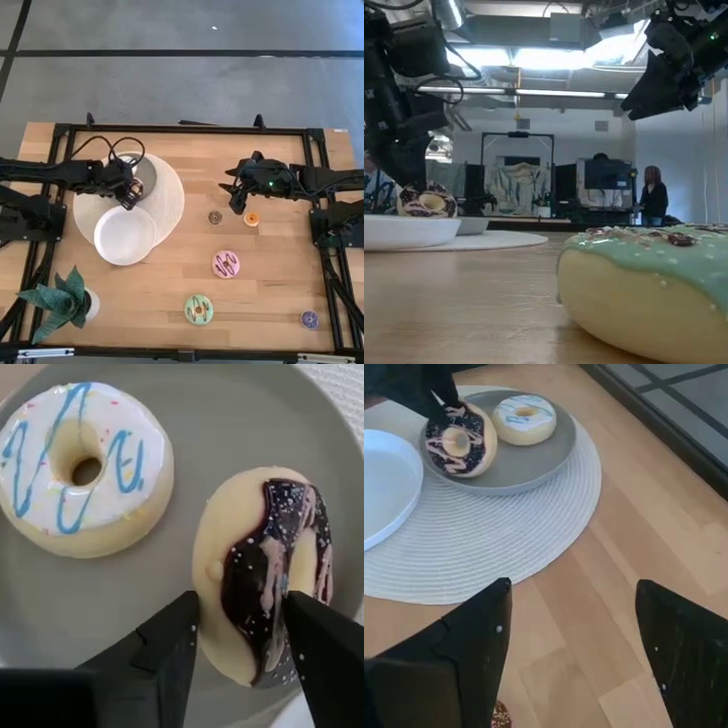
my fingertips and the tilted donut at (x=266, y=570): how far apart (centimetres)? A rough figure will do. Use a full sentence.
The tilted donut at (x=266, y=570) is located 2 cm from the end effector's fingertips.
